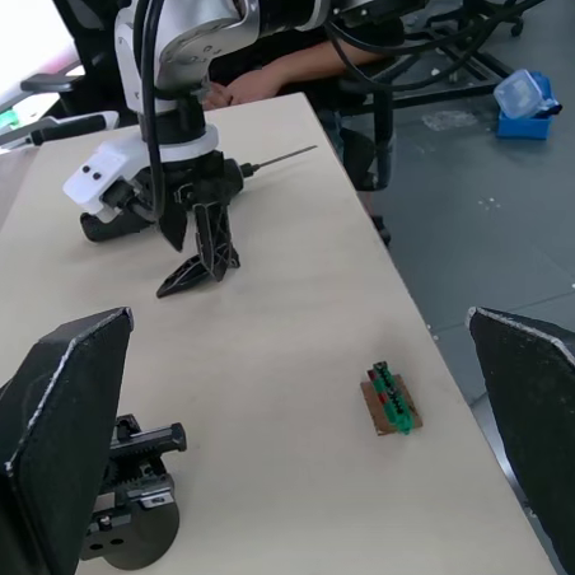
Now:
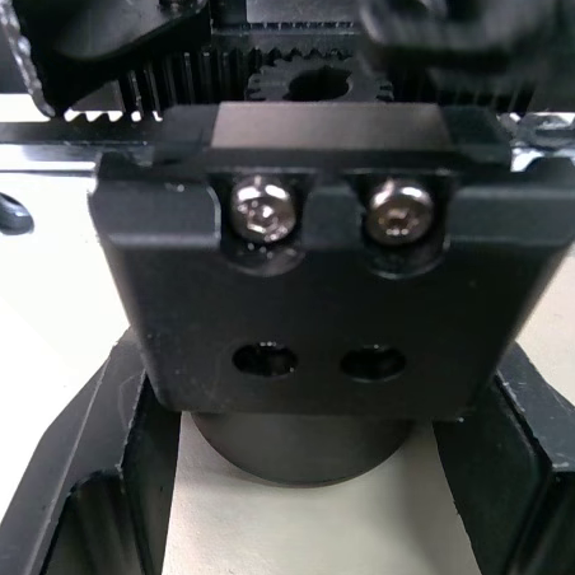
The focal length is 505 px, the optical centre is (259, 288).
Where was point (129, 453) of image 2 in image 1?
on the gripper
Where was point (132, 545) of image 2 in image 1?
on the gripper
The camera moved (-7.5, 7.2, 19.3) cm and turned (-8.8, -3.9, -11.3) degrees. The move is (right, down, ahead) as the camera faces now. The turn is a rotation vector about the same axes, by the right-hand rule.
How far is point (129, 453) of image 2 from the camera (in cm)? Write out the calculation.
Match in image 1: it moves with the camera, so can't triangulate
Depth ≈ 6.1 cm
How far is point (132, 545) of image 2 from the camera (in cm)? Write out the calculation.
Match in image 1: it moves with the camera, so can't triangulate
Depth ≈ 6.5 cm
